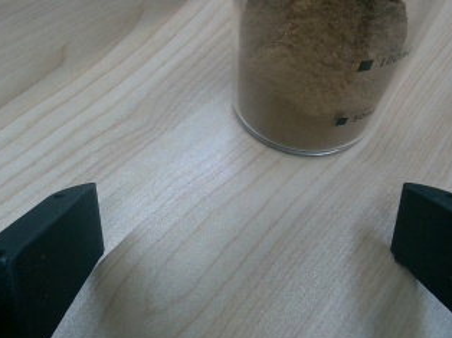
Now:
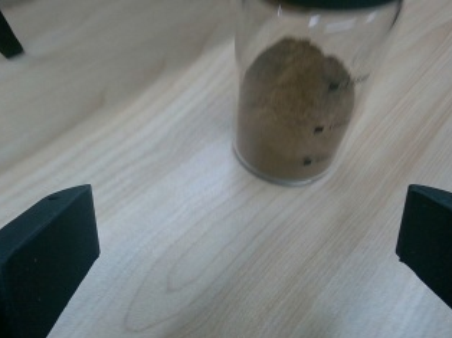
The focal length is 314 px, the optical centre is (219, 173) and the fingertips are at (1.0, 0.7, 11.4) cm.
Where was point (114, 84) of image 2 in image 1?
[78, 37]
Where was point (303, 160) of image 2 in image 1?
[334, 118]
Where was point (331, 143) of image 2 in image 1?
[374, 92]
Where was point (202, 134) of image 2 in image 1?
[191, 94]
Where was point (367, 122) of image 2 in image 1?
[408, 72]
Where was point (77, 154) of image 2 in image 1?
[28, 127]
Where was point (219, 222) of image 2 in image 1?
[218, 210]
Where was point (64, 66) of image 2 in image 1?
[14, 19]
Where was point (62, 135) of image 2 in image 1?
[10, 104]
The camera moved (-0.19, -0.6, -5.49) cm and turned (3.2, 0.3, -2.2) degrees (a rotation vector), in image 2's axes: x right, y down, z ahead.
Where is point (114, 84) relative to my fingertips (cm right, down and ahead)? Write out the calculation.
Same point in image 1: (78, 37)
Lens distortion: small
With the camera's turn undone = (78, 37) rotated by (-3.2, -0.3, 2.2) degrees = (84, 52)
Shift in y = 52 - 84 = -32 px
Pixels from centre = 52 - 173 = -121 px
Depth = (focal length * move down - pixels from centre * move ahead) / shift = (314 * (-0.6) - (-121) * (-5.49)) / (-32) = (-188.4 - 664.29) / (-32) = -852.69 / (-32) = 26.6 cm
Right of the camera = (x - centre x) * depth / focal length = (114 - 219) * 26.6 / 314 = -8.9 cm
Down from the camera = (y - centre y) * depth / focal length = (84 - 173) * 26.6 / 314 = -7.5 cm
From the fingertips = (right, down, depth) - fingertips = (-8.9, -7.5, 26.6) - (1.0, 0.7, 11.4) = (-9.9, -8.2, 15.2) cm
Between the fingers? no
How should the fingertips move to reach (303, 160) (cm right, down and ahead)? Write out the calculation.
Same point in image 1: (334, 118)
Lens distortion: small
With the camera's turn undone = (334, 118) rotated by (-3.2, -0.3, 2.2) degrees = (333, 140)
Shift in x = 333 - 303 = 30 px
Pixels from centre = 333 - 219 = 114 px
Depth = (focal length * move right - pixels from centre * move ahead) / shift = (314 * (-0.19) - 114 * (-5.49)) / 30 = (-59.66 - (-625.86)) / 30 = 566.2 / 30 = 18.9 cm
Right of the camera = (x - centre x) * depth / focal length = (303 - 219) * 18.9 / 314 = 5.1 cm
Down from the camera = (y - centre y) * depth / focal length = (160 - 173) * 18.9 / 314 = -0.8 cm
From the fingertips = (right, down, depth) - fingertips = (5.1, -0.8, 18.9) - (1.0, 0.7, 11.4) = (4.1, -1.5, 7.5) cm
Between the fingers? no
